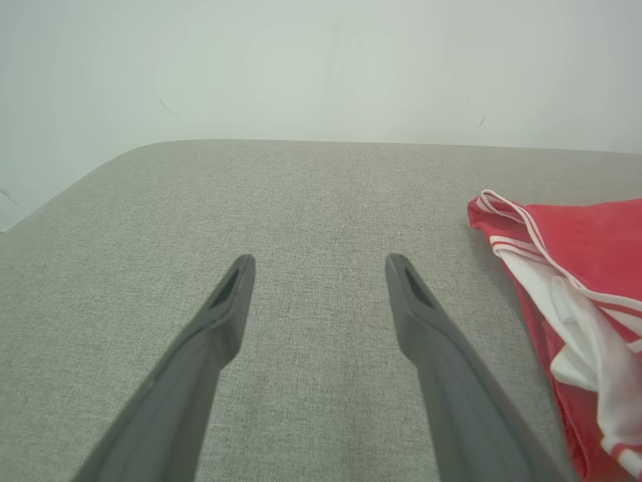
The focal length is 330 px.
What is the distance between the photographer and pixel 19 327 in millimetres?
213

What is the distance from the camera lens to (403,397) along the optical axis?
17.4cm

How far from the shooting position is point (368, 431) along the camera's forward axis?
163mm

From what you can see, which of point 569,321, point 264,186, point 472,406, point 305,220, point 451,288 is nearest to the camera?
point 472,406

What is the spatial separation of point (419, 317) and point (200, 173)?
35.9 cm

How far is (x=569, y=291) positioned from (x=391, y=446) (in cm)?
13.3

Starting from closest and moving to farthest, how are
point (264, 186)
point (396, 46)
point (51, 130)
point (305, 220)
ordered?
point (305, 220) < point (264, 186) < point (396, 46) < point (51, 130)

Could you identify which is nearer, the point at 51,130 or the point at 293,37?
the point at 293,37

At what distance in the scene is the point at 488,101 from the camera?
1.940 feet

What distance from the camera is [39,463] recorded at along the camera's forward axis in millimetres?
151

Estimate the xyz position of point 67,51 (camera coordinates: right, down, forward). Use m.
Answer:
(-0.462, -0.348, 0.577)

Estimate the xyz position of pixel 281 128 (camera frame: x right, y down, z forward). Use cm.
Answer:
(-7.6, -21.8, 63.8)

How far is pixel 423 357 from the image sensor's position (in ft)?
0.26

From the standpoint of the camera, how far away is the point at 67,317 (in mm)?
219

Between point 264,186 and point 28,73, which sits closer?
point 264,186

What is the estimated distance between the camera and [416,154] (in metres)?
0.42

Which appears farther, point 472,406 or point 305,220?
point 305,220

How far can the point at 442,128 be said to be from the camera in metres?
0.62

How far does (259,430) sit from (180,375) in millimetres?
122

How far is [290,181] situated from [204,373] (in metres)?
0.29

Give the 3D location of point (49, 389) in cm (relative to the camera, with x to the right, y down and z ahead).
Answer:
(-16.2, 8.8, 18.0)

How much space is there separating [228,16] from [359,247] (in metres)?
0.51

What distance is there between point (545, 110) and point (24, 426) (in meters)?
0.79
